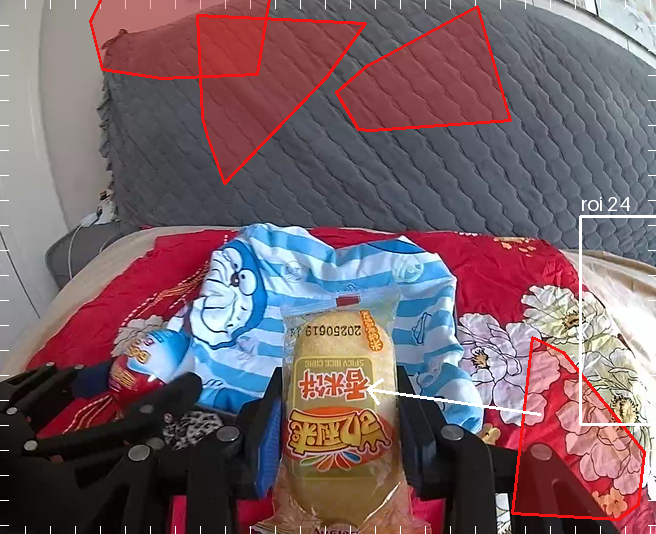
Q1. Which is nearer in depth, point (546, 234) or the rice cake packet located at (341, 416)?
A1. The rice cake packet located at (341, 416).

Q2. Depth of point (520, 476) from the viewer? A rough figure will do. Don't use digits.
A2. Five centimetres.

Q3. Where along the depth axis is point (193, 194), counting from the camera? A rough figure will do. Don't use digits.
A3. Sixty-six centimetres.

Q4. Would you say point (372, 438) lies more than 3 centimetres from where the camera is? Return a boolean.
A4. True

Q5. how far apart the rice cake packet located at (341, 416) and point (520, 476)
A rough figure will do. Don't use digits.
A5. Six centimetres.

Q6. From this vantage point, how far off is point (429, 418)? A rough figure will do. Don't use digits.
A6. Eight centimetres.

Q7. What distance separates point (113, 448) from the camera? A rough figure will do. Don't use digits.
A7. Eight centimetres.

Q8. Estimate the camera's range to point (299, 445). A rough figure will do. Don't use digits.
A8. Eight centimetres.

